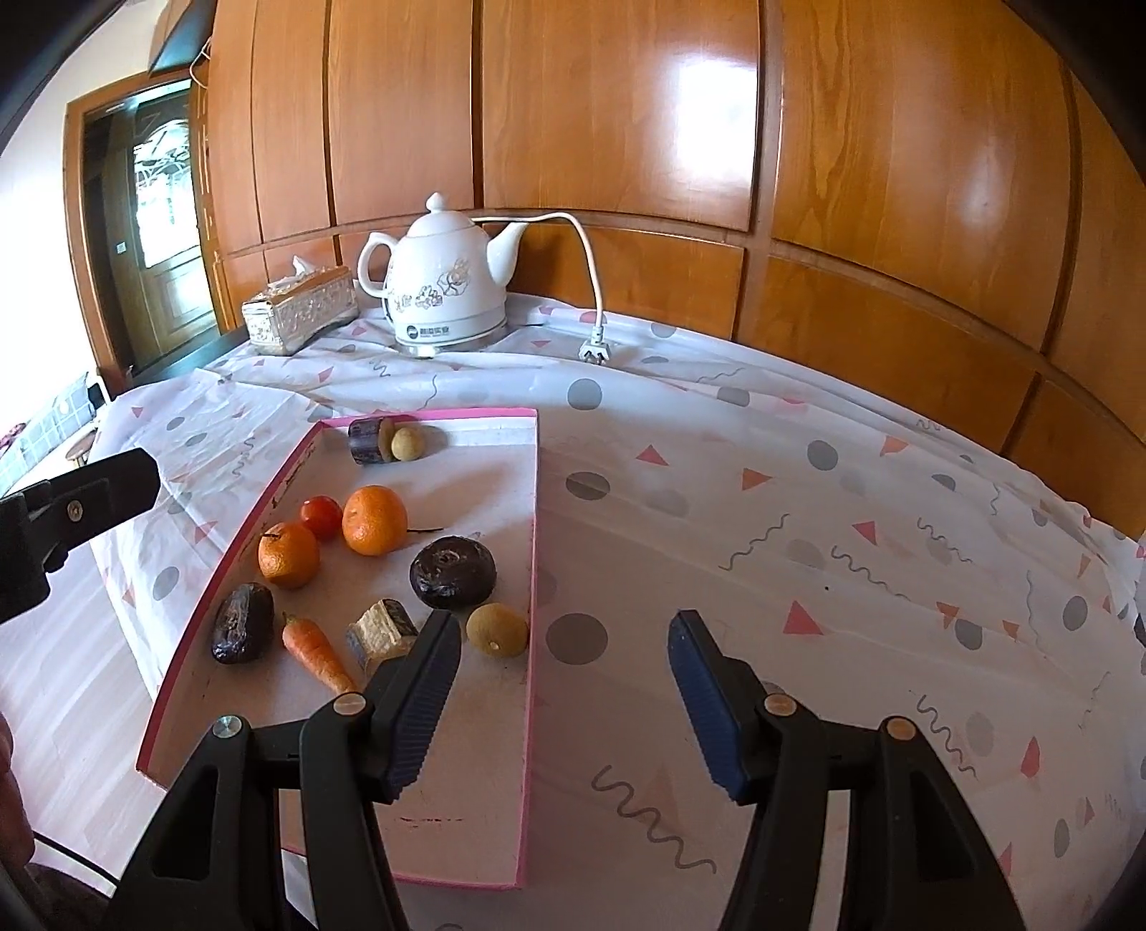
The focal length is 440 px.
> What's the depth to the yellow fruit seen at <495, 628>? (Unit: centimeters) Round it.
about 19 centimeters
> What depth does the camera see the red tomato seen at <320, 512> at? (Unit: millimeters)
about 247 millimeters
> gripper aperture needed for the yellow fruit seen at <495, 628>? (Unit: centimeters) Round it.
about 3 centimeters
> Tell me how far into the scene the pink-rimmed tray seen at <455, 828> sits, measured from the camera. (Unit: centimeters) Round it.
about 14 centimeters
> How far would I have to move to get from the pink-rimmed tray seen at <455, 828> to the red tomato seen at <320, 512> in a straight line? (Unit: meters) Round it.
about 0.20 meters
